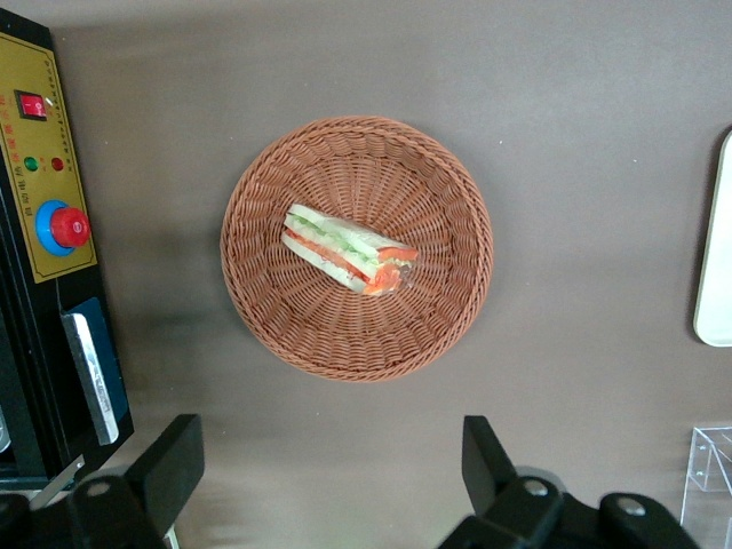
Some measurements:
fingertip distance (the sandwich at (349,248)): 28 cm
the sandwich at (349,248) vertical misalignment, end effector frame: up: 4 cm
